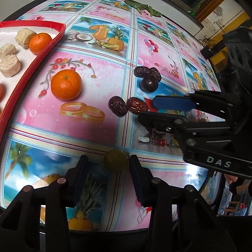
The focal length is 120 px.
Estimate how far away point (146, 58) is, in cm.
20.0
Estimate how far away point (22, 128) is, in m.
0.11
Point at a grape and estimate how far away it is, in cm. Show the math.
Pixel: (115, 159)
Opposite edges: (113, 149), (116, 171)
Apparent span = sqrt((116 - 113)^2 + (171 - 149)^2) = 22 px
Real span: about 2.3 cm
Distance from the camera = focal length * real span / apparent span = 120 * 2.3 / 22 = 12.5 cm
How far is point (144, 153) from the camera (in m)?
0.15
